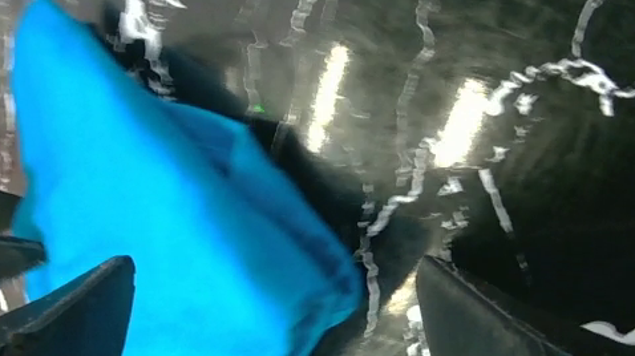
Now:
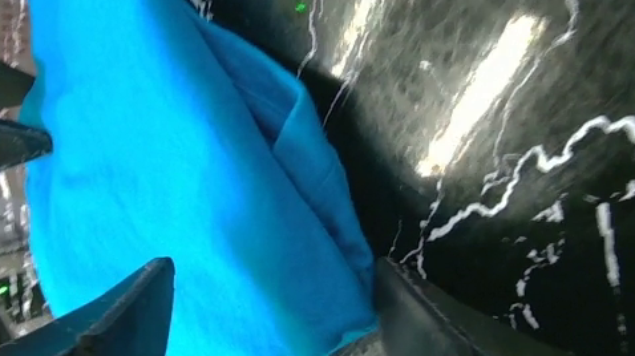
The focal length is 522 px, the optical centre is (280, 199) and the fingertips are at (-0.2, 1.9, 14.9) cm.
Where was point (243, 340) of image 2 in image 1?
[233, 349]
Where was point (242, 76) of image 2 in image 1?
[200, 135]
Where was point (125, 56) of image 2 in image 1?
[100, 136]
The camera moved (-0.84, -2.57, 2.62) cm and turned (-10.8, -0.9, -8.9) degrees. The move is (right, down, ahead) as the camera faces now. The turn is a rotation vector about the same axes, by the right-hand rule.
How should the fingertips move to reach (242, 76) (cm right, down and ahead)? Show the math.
Match in image 1: (200, 135)
Lens distortion: small
Corrected for the turn = (200, 135) rotated by (10.8, 0.9, 8.9) degrees = (224, 20)
Parallax in y = 20 - 76 = -56 px
Pixels from centre = 20 - 199 = -179 px
Depth = (focal length * move down - pixels from centre * move ahead) / parallax = (522 * (-2.57) - (-179) * 2.62) / (-56) = (-1341.54 - (-468.98)) / (-56) = -872.56 / (-56) = 15.6 cm
Right of the camera = (x - centre x) * depth / focal length = (242 - 280) * 15.6 / 522 = -1.1 cm
Down from the camera = (y - centre y) * depth / focal length = (76 - 199) * 15.6 / 522 = -3.7 cm
Offset = (right, down, depth) - fingertips = (-1.1, -3.7, 15.6) - (-0.2, 1.9, 14.9) = (-0.9, -5.6, 0.7) cm
Would the fingertips close on that exact spot? no
